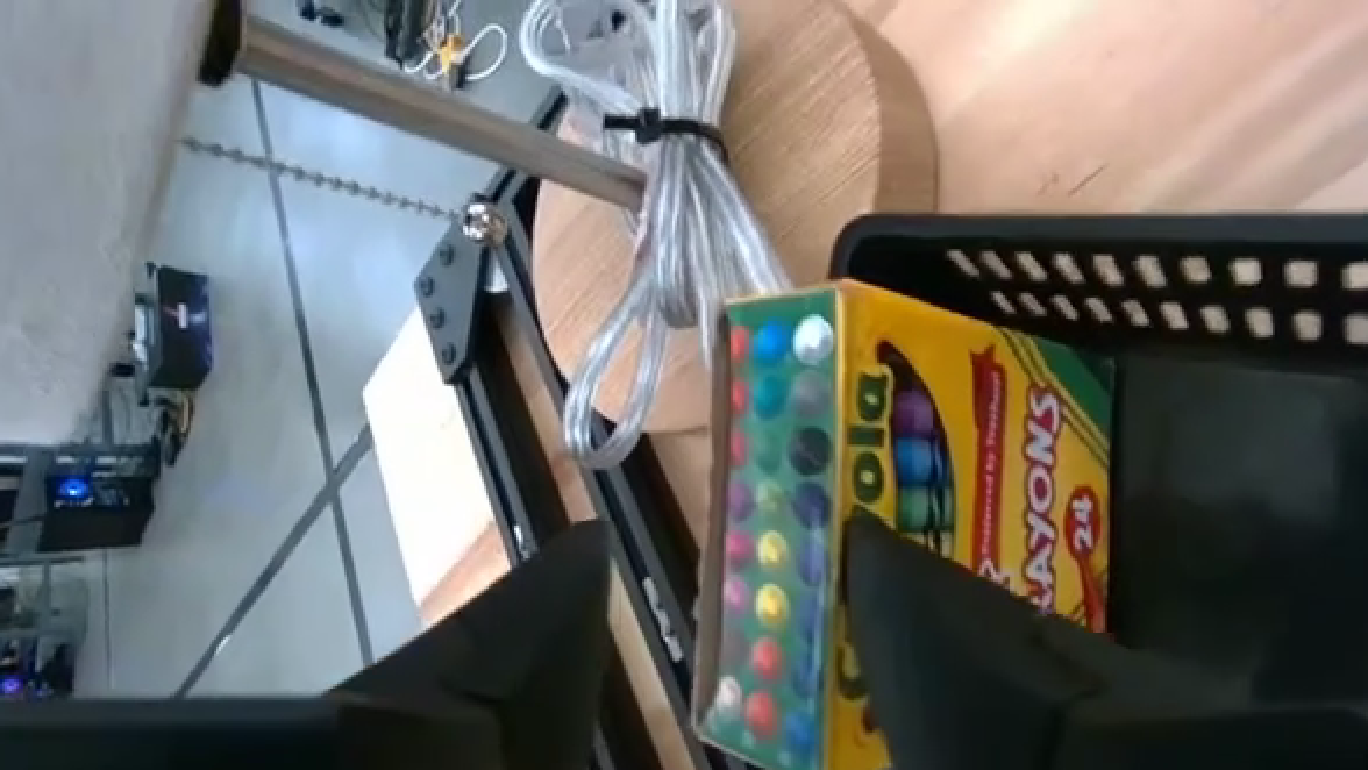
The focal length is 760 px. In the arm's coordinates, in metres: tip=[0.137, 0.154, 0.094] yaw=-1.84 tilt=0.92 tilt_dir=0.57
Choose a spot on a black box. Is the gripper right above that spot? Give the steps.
Black box: pixel (1215, 326)
Spot straight below the gripper: (767, 558)
Error right in the image ≈ 0.051 m
Error up in the image ≈ 0.045 m
Image right, in the arm's axes = (cos(yaw), sin(yaw)) = (cos(-1.84), sin(-1.84)) = (-0.266, -0.964)
Image up, in the arm's axes = (-sin(yaw), cos(yaw)) = (0.964, -0.266)
Move = error right × image right + error up × image up = 0.051 × (-0.266, -0.964) + 0.045 × (0.964, -0.266) = (0.030, -0.061) m
Goal = tip + move = (0.137, 0.154) + (0.030, -0.061) = (0.167, 0.093) m
Length of the move = √(0.030² + (-0.061)²) = 0.068 m
Lined up (within 0.02 m)? 0.068 ≥ 0.02, so no
